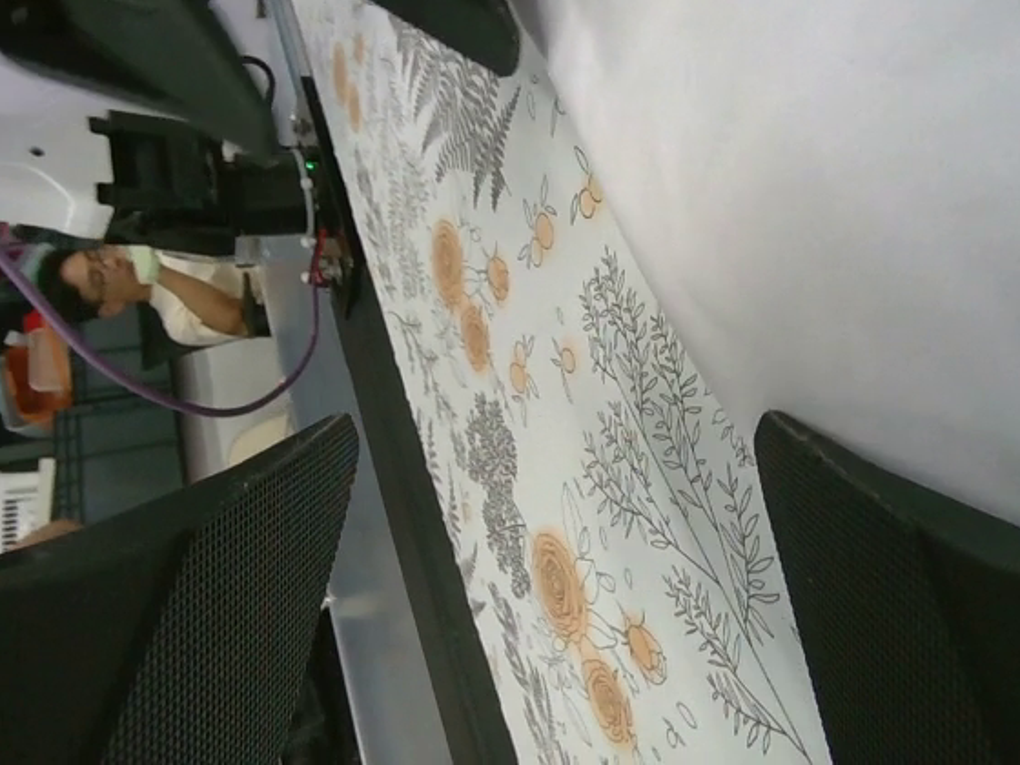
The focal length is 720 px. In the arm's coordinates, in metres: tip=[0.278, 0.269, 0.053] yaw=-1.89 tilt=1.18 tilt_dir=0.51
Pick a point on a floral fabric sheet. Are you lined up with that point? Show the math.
Floral fabric sheet: at (592, 474)
Going straight down, the gripper lands at: (714, 399)
Offset right in the image ≈ -0.057 m
Offset up in the image ≈ -0.040 m
Image right, in the arm's axes = (cos(yaw), sin(yaw)) = (cos(-1.89), sin(-1.89)) = (-0.314, -0.949)
Image up, in the arm's axes = (-sin(yaw), cos(yaw)) = (0.949, -0.314)
Move = offset right * image right + offset up * image up = -0.057 * (-0.314, -0.949) + (-0.040) * (0.949, -0.314) = (-0.020, 0.067) m
Goal = tip + move = (0.278, 0.269) + (-0.020, 0.067) = (0.258, 0.336) m
Distance to move = sqrt((-0.020)^2 + 0.067^2) = 0.070 m
Lined up (within 0.02 m)? 0.070 >= 0.02, so no
